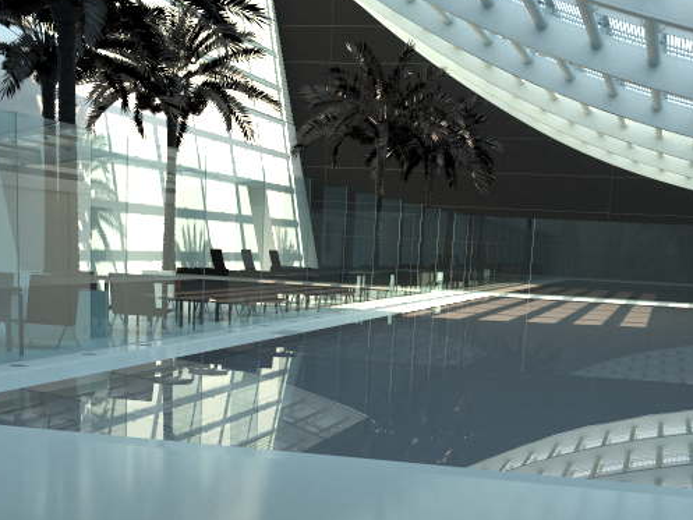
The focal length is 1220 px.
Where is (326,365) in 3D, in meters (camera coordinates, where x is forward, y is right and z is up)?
(15.39, -0.25, -1.31)

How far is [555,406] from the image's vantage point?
40.5ft

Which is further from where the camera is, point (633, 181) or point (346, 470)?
point (633, 181)

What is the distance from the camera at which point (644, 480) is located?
8.37 meters

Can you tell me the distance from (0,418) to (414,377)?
6021mm

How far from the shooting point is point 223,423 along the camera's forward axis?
397 inches

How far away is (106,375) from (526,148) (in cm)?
3442

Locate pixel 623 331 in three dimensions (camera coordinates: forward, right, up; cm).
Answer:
(2606, 586, -149)

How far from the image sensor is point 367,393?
1264cm

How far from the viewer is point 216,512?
6485 mm

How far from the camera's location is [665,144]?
32.4m

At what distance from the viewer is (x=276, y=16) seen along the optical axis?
48276 mm

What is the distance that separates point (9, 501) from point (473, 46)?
73.0ft

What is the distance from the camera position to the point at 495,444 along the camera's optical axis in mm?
9679

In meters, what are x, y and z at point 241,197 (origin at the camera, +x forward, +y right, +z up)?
(20.80, -1.72, 0.98)

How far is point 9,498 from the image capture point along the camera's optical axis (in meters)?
6.58

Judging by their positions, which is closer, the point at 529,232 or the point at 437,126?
the point at 437,126

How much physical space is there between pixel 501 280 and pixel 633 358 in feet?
85.4

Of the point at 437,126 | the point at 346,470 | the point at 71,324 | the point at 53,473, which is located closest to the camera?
the point at 53,473

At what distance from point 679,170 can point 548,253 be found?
722cm

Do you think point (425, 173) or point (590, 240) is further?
point (590, 240)

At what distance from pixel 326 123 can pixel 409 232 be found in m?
3.60

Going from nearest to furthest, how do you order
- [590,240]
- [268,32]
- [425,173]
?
1. [425,173]
2. [590,240]
3. [268,32]
